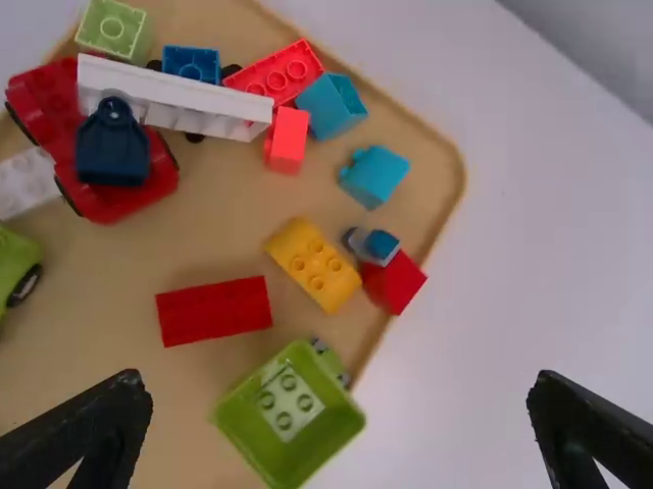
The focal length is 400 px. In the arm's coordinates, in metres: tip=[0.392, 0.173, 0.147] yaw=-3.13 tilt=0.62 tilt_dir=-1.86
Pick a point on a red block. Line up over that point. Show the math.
Red block: pixel (220, 310)
Spot straight below the gripper: (282, 334)
Error right in the picture ≈ -0.039 m
Error up in the picture ≈ 0.016 m
Picture right, in the arm's axes = (cos(yaw), sin(yaw)) = (cos(-3.13), sin(-3.13)) = (-1.000, -0.012)
Picture up, in the arm's axes = (-sin(yaw), cos(yaw)) = (0.012, -1.000)
Move = error right * picture right + error up * picture up = -0.039 * (-1.000, -0.012) + 0.016 * (0.012, -1.000) = (0.039, -0.016) m
Target = tip + move = (0.392, 0.173) + (0.039, -0.016) = (0.431, 0.157) m
Distance to move = sqrt(0.039^2 + (-0.016)^2) = 0.042 m
Already lined up (within 0.02 m)? 0.042 >= 0.02, so no
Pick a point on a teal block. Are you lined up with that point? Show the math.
Teal block: pixel (334, 104)
Spot straight below the gripper: (282, 334)
Error right in the picture ≈ 0.028 m
Error up in the picture ≈ 0.145 m
Picture right, in the arm's axes = (cos(yaw), sin(yaw)) = (cos(-3.13), sin(-3.13)) = (-1.000, -0.012)
Picture up, in the arm's axes = (-sin(yaw), cos(yaw)) = (0.012, -1.000)
Move = error right * picture right + error up * picture up = 0.028 * (-1.000, -0.012) + 0.145 * (0.012, -1.000) = (-0.026, -0.145) m
Target = tip + move = (0.392, 0.173) + (-0.026, -0.145) = (0.366, 0.028) m
Distance to move = sqrt((-0.026)^2 + (-0.145)^2) = 0.147 m
Lined up (within 0.02 m)? 0.147 >= 0.02, so no
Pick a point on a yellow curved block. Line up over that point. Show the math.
Yellow curved block: pixel (298, 247)
Spot straight below the gripper: (282, 334)
Error right in the picture ≈ 0.008 m
Error up in the picture ≈ 0.056 m
Picture right, in the arm's axes = (cos(yaw), sin(yaw)) = (cos(-3.13), sin(-3.13)) = (-1.000, -0.012)
Picture up, in the arm's axes = (-sin(yaw), cos(yaw)) = (0.012, -1.000)
Move = error right * picture right + error up * picture up = 0.008 * (-1.000, -0.012) + 0.056 * (0.012, -1.000) = (-0.007, -0.056) m
Target = tip + move = (0.392, 0.173) + (-0.007, -0.056) = (0.385, 0.117) m
Distance to move = sqrt((-0.007)^2 + (-0.056)^2) = 0.056 m
Already lined up (within 0.02 m)? 0.056 >= 0.02, so no
